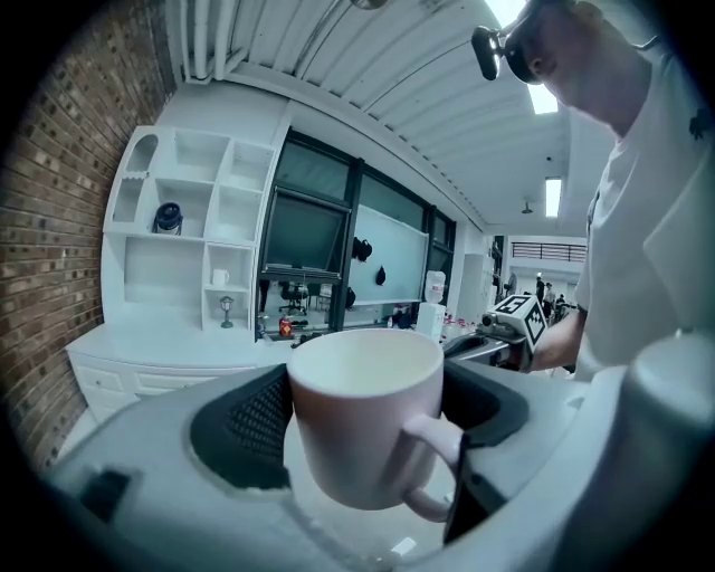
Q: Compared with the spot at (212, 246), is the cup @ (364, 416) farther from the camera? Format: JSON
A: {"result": false}
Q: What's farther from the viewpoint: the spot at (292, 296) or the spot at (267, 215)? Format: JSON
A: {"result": "spot at (292, 296)"}
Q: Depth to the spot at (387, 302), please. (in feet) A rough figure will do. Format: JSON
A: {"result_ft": 8}
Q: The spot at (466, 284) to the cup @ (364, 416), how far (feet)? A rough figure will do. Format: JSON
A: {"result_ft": 13}
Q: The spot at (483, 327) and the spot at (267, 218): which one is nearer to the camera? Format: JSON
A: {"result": "spot at (483, 327)"}
